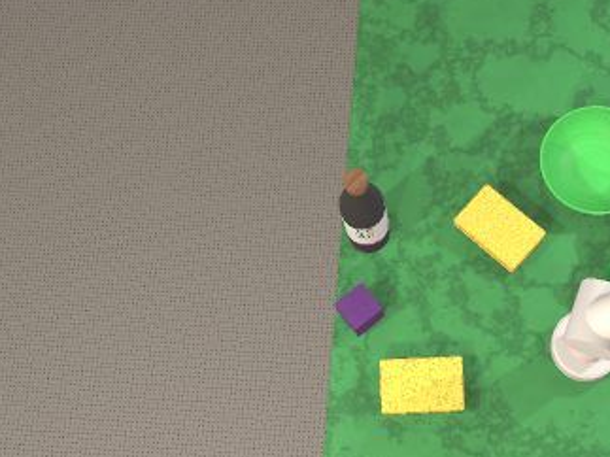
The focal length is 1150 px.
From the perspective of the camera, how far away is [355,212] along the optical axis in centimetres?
148.6

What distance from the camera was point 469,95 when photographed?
168.6 centimetres

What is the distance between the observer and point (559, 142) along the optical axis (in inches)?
63.99

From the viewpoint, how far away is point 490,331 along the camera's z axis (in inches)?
62.26

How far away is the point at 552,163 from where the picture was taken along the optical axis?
63.76 inches

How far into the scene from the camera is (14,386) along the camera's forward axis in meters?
2.407

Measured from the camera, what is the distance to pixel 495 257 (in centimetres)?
159.1

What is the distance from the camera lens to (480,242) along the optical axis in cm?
158.8

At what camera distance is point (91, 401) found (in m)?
2.376
